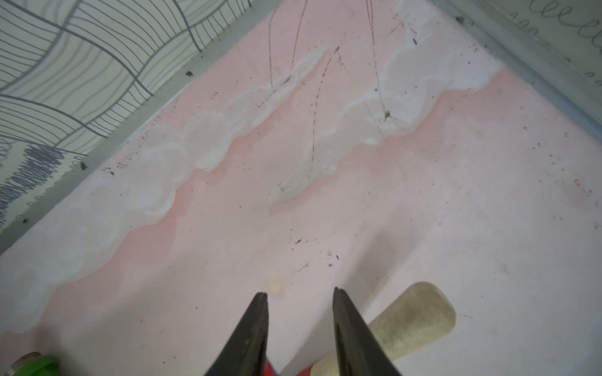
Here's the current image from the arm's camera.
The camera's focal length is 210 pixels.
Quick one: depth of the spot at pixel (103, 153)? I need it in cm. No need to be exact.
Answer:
23
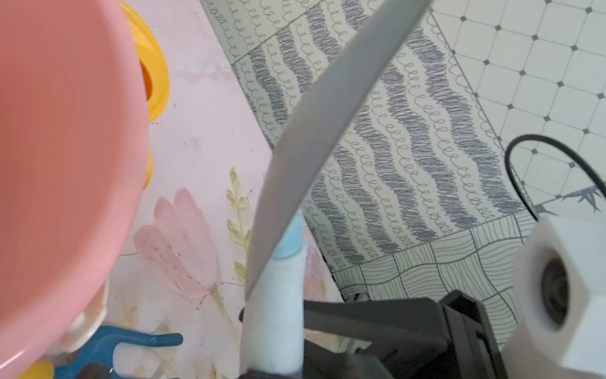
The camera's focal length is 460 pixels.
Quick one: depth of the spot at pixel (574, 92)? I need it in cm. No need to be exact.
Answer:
59
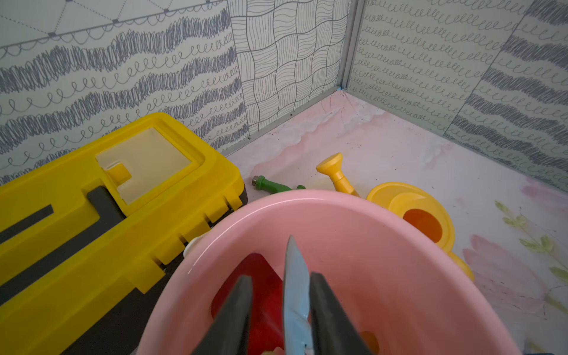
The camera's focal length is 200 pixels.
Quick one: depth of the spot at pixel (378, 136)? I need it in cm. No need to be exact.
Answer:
51
